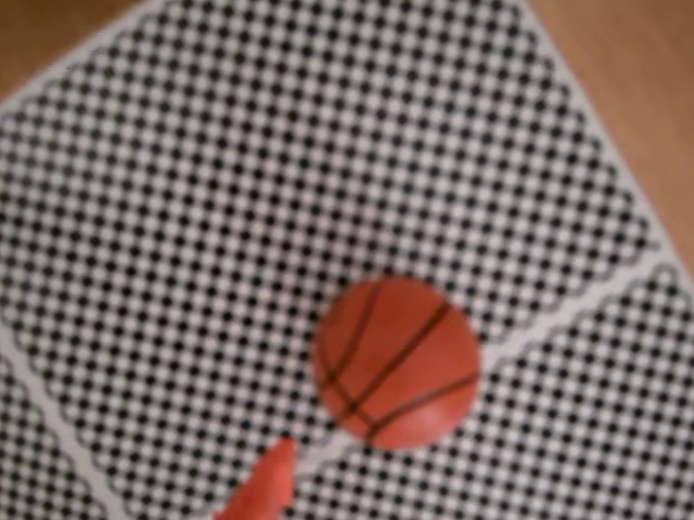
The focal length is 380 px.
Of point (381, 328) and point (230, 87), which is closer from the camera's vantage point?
point (381, 328)

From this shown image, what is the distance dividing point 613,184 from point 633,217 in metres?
0.02

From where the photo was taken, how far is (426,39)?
0.17 m

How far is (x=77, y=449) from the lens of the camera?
0.18 m

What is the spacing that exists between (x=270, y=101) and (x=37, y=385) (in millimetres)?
178

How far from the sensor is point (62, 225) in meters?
0.18

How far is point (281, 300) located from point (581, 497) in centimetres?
17.8

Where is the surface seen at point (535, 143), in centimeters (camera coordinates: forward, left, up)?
(17.7, -8.9, 5.7)

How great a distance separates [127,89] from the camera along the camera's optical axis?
17.7 centimetres

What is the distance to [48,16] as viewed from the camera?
6.91 inches

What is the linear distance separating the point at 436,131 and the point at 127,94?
5.76 inches

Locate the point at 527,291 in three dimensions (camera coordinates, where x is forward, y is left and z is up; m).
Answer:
(0.182, -0.088, -0.013)

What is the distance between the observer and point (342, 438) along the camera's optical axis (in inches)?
7.37

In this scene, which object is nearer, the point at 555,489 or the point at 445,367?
the point at 445,367

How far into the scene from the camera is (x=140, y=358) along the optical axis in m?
0.19

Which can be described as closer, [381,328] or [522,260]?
[381,328]

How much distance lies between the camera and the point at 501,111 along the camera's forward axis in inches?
6.89

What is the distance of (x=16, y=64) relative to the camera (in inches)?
6.99

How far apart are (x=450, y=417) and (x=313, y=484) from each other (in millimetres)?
103

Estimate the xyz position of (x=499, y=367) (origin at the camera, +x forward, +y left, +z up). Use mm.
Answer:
(186, -76, -51)

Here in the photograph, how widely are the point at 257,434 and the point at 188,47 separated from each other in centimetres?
18.8
